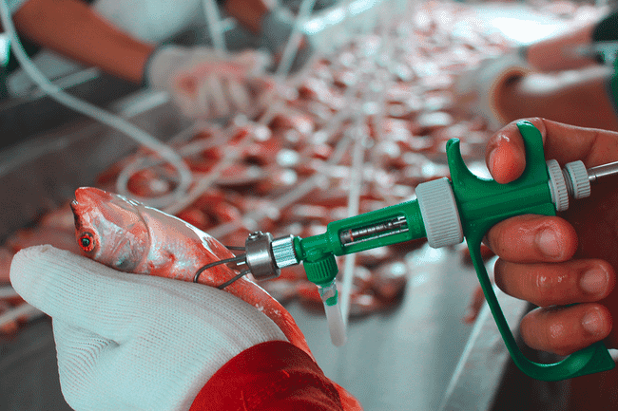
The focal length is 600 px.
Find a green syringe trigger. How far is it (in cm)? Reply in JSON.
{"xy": [498, 209], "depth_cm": 28.6}
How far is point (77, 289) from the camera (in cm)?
28.1
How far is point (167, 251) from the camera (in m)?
0.292
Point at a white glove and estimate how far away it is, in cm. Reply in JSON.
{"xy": [210, 81], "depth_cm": 76.3}
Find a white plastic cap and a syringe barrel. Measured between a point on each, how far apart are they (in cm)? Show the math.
White plastic cap: at (439, 213), depth: about 27.3 cm
Syringe barrel: at (366, 232), depth: about 27.4 cm
Gap across the image: about 3.4 cm
Depth gap = 27.4 - 27.3 = 0.1 cm
Distance = sqrt(gap across the image^2 + depth gap^2) = sqrt(3.4^2 + 0.1^2) = 3.4 cm
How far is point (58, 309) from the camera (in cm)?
28.6
